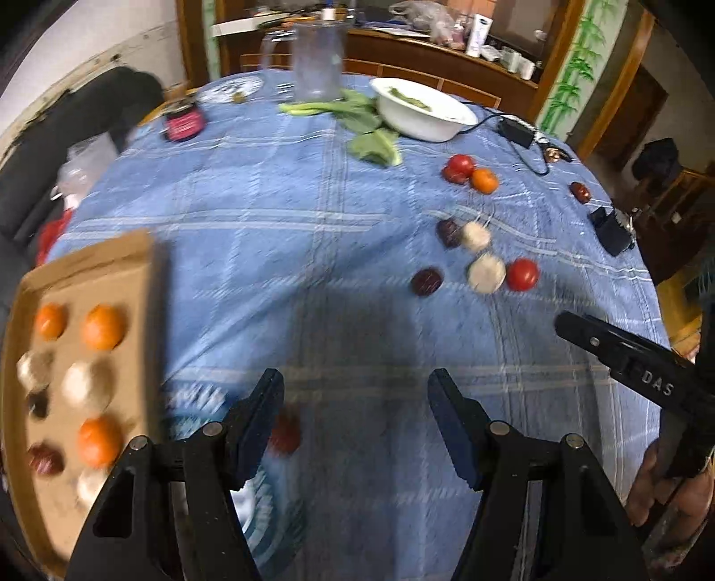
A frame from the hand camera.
- Estimate how far from the lens the spot at pixel (349, 389) is.
[A] 55 mm
[B] 32 mm
[C] 97 mm
[D] 169 mm
- [D]
- Which is nearer to us in this shot, the spot at pixel (332, 136) or the spot at pixel (491, 507)?
[A] the spot at pixel (332, 136)
[B] the spot at pixel (491, 507)
- [B]
- Which is at less depth: the spot at pixel (424, 356) or the spot at pixel (215, 503)?
[A] the spot at pixel (424, 356)
[B] the spot at pixel (215, 503)
- [B]
